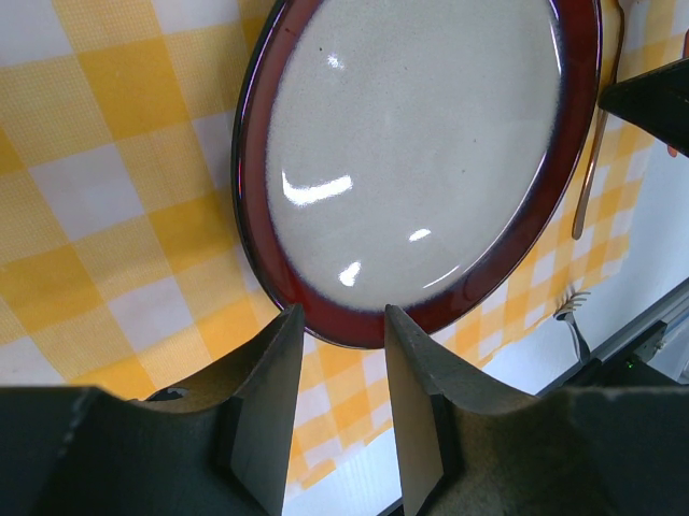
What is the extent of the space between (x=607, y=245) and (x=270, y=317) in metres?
0.31

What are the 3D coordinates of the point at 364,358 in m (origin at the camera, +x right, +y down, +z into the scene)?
(0.010, 0.055, 0.250)

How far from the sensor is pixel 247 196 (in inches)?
5.71

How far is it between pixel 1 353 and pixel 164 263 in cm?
5.9

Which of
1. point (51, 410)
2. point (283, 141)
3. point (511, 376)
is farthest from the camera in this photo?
point (511, 376)

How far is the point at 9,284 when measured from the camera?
13.2 centimetres

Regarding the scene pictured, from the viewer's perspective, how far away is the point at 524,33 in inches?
7.61

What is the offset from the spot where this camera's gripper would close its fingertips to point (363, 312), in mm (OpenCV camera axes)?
(10, 7, 70)

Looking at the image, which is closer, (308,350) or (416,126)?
(416,126)

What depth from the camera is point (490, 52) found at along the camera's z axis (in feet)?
0.61

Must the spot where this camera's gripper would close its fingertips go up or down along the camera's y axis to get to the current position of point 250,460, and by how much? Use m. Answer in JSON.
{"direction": "down", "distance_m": 0.017}

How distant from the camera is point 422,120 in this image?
0.607ft

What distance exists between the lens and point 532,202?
0.25m

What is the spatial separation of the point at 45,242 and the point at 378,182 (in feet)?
0.41

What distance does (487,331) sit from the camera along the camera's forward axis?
31.5cm

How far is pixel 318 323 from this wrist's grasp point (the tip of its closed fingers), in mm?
47

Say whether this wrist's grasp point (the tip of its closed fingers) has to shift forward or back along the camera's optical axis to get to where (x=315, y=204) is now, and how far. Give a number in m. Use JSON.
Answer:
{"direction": "forward", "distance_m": 0.026}

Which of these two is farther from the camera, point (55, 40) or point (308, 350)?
point (308, 350)

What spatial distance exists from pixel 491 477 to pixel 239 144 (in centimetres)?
11.7

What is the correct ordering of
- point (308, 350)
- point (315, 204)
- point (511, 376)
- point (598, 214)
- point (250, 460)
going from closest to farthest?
point (250, 460) → point (315, 204) → point (308, 350) → point (598, 214) → point (511, 376)

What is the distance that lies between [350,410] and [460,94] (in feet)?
0.63

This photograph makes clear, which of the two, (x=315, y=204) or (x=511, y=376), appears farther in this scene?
(x=511, y=376)

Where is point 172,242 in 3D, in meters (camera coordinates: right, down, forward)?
(-0.064, -0.008, 0.155)

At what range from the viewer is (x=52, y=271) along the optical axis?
13.7cm

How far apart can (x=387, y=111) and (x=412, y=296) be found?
0.345 feet

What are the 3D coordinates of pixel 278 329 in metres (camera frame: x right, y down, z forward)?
(-0.019, 0.018, 0.116)

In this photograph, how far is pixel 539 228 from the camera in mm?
253
